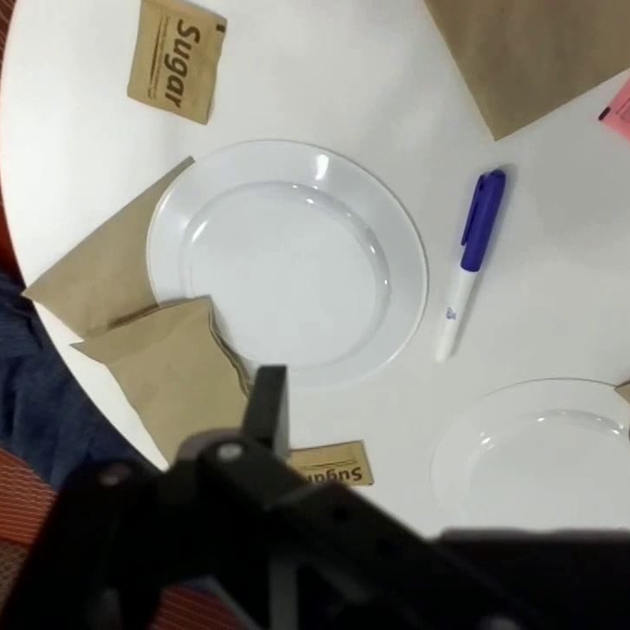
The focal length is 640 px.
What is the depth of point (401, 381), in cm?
46.6
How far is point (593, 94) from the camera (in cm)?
34.8
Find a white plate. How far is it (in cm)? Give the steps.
Position in the image: (281, 234)
Opposite edges: (178, 176), (409, 339)
Size in pixels = √((409 - 178)² + (339 - 176)²) = 283 px
Real size ≈ 18.6 cm
Distance from the camera = focal length × real size / size in pixels = 640 × 18.6 / 283 = 42.1 cm
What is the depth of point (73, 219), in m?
0.431
